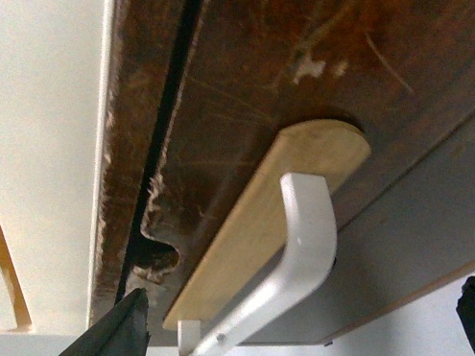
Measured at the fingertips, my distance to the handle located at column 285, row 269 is 0.01 meters.
